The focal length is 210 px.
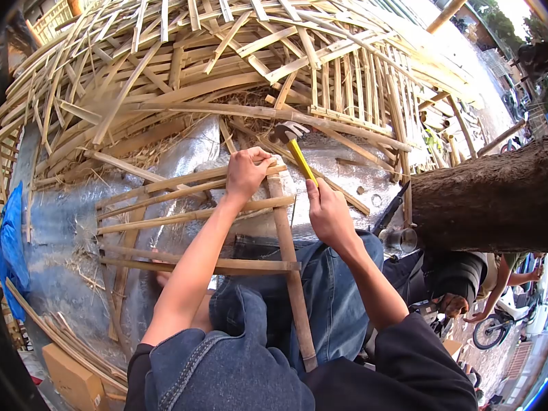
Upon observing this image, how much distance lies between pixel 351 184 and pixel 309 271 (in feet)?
0.999

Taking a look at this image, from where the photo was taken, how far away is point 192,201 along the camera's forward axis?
52.6cm

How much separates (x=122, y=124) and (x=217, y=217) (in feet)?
1.586

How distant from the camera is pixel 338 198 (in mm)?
344

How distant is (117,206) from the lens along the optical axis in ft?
1.561

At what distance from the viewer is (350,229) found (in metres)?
0.330

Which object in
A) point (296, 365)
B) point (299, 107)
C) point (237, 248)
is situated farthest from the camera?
point (299, 107)

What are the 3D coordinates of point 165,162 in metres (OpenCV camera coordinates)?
(-0.309, -0.121, 0.532)

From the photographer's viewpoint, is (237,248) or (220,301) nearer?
(220,301)

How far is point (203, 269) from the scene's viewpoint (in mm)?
323

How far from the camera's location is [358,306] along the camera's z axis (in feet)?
1.377

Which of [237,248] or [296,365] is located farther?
[237,248]

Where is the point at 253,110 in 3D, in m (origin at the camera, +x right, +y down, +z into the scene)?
(-0.050, -0.226, 0.463)

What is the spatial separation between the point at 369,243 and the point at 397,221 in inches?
9.61

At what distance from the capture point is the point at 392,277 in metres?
0.499

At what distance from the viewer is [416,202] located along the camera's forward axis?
0.574 meters

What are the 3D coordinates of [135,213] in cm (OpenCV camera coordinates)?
(-37.7, 2.3, 48.1)

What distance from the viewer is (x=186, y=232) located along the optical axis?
506 millimetres

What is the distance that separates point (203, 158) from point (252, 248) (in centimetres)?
27.4

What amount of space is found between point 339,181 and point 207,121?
440 millimetres

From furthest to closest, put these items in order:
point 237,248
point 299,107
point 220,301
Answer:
point 299,107, point 237,248, point 220,301

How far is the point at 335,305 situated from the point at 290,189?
283mm
